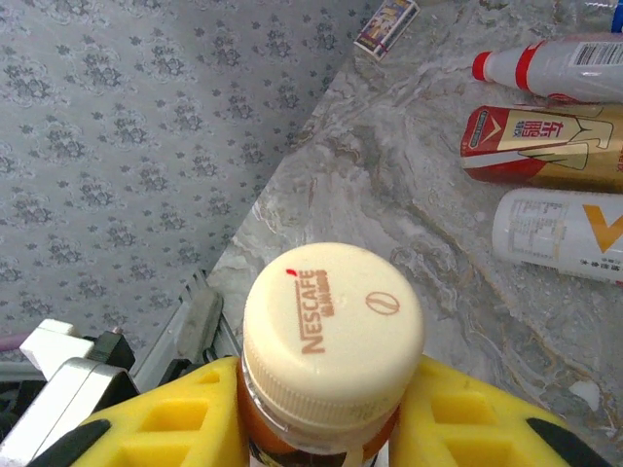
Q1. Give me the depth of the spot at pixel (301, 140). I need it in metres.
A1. Close to 0.645 metres.

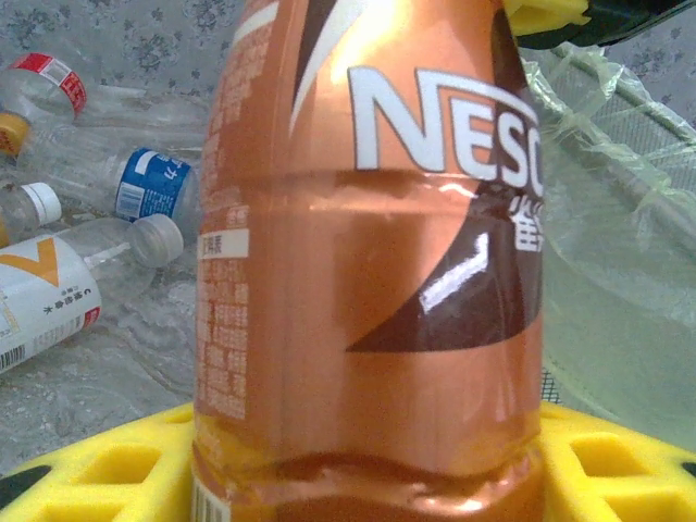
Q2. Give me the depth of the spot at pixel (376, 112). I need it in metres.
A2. Close to 0.058 metres.

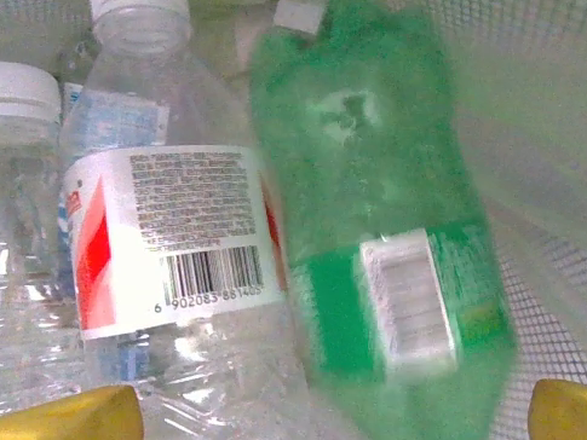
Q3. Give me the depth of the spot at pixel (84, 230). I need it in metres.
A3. Close to 0.132 metres.

